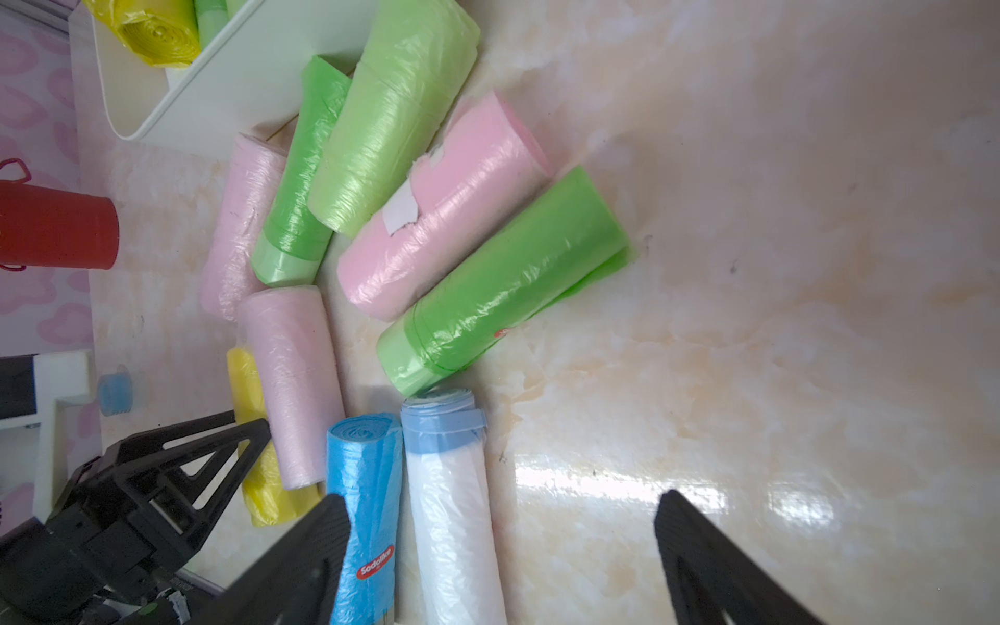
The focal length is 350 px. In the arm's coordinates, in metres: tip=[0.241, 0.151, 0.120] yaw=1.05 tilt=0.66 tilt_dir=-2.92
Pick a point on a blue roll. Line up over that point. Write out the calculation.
Blue roll: at (362, 439)
Spot straight below the gripper: (590, 414)
Gap right in the picture ~ -0.140 m
Gap up in the picture ~ -0.025 m
Picture right, in the arm's axes = (cos(yaw), sin(yaw)) = (cos(1.05), sin(1.05)) = (0.498, 0.867)
Picture up, in the arm's axes = (-sin(yaw), cos(yaw)) = (-0.867, 0.498)
Move = gap right * picture right + gap up * picture up = -0.140 * (0.498, 0.867) + (-0.025) * (-0.867, 0.498) = (-0.048, -0.134) m
New position = tip + move = (0.241, 0.151) + (-0.048, -0.134) = (0.193, 0.017) m
Distance to move = sqrt((-0.048)**2 + (-0.134)**2) = 0.142 m
Lined up already (within 0.02 m)? 0.142 >= 0.02, so no
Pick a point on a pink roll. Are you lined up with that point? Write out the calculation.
Pink roll: at (230, 280)
Spot straight below the gripper: (590, 414)
Gap right in the picture ~ -0.265 m
Gap up in the picture ~ 0.074 m
Picture right, in the arm's axes = (cos(yaw), sin(yaw)) = (cos(1.05), sin(1.05)) = (0.498, 0.867)
Picture up, in the arm's axes = (-sin(yaw), cos(yaw)) = (-0.867, 0.498)
Move = gap right * picture right + gap up * picture up = -0.265 * (0.498, 0.867) + 0.074 * (-0.867, 0.498) = (-0.196, -0.193) m
New position = tip + move = (0.241, 0.151) + (-0.196, -0.193) = (0.045, -0.042) m
Distance to move = sqrt((-0.196)**2 + (-0.193)**2) = 0.275 m
Lined up (within 0.02 m)? 0.275 >= 0.02, so no
